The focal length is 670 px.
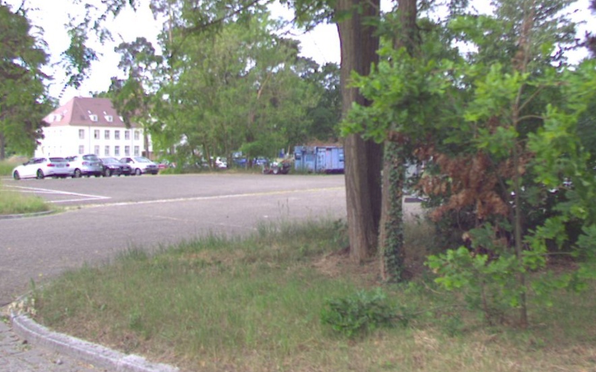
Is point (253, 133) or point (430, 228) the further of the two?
point (253, 133)

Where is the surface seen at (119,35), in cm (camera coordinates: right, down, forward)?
(-173, -142, 639)

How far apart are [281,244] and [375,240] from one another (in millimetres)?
2429

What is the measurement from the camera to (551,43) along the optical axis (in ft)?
13.9

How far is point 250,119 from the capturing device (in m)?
43.8

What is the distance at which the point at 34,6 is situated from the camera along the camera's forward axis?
7239mm

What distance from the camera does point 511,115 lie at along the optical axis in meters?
4.11

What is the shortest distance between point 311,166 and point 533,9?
3836 cm

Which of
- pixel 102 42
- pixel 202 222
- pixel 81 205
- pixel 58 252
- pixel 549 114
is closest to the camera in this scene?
pixel 549 114

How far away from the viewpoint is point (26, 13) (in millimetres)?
7227

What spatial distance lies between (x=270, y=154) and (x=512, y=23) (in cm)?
3925

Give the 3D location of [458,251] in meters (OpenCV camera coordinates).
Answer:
(2.01, 0.79, 8.60)

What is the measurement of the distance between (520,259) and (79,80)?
526 centimetres

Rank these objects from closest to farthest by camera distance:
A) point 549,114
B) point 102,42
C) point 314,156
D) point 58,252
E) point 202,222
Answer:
point 549,114
point 102,42
point 58,252
point 202,222
point 314,156

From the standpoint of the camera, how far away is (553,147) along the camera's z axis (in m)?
4.12

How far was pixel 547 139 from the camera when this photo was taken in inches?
166

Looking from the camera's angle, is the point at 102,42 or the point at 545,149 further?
the point at 102,42

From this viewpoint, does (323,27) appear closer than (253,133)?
Yes

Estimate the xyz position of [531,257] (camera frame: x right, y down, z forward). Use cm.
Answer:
(274, 81, 806)

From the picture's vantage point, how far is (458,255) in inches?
337

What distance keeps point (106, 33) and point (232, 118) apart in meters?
34.8

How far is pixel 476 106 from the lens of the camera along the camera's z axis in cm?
432

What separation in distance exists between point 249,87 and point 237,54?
2451 mm
